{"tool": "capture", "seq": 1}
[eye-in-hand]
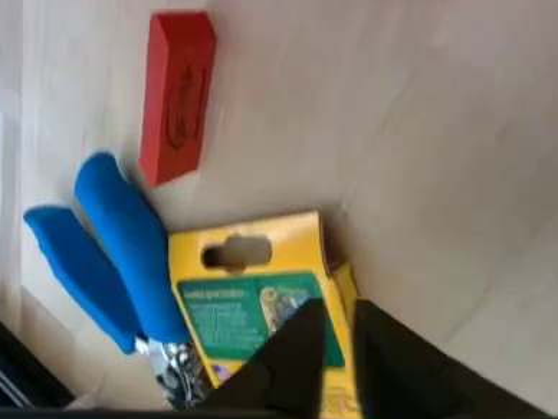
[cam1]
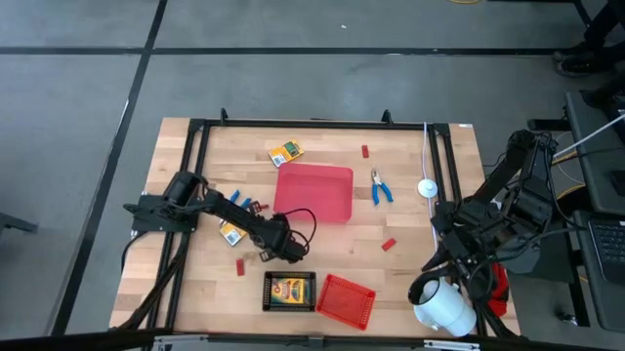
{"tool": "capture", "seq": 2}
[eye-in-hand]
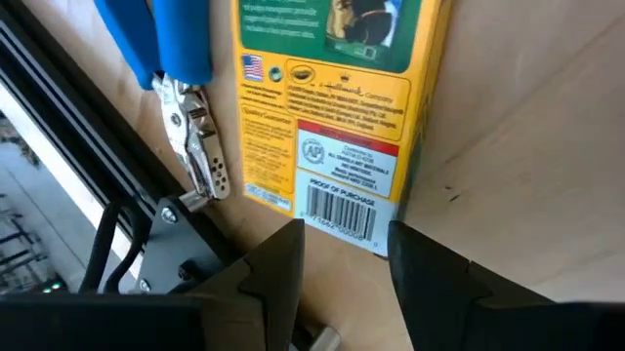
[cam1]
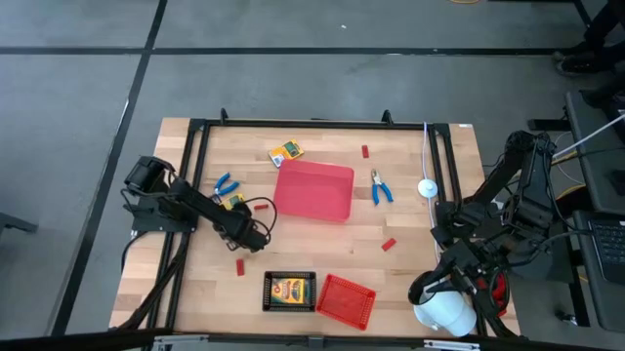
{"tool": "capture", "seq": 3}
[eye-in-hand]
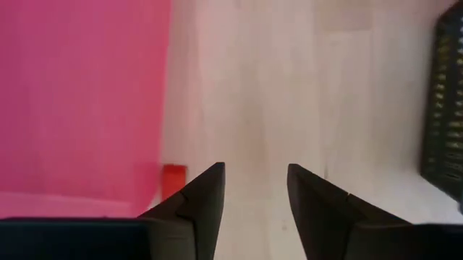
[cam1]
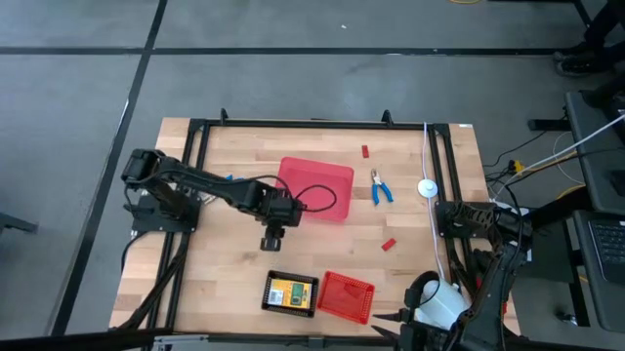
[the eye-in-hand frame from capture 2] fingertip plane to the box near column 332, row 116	0.2 in
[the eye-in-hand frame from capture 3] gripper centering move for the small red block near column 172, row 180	Left: 2.5 in / down: 2.1 in
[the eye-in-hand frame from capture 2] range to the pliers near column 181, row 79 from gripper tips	3.7 in
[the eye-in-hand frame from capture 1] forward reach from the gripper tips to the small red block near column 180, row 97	1.6 in
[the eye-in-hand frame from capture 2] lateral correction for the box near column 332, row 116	Left: 0.2 in
